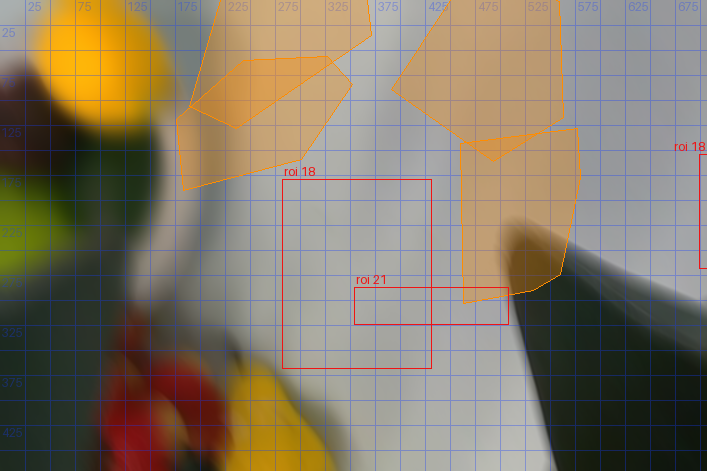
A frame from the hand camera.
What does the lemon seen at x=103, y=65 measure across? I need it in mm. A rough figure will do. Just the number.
79
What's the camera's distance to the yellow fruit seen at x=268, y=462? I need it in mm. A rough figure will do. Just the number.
338
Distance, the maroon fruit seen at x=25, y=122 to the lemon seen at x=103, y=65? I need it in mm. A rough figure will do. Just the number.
62
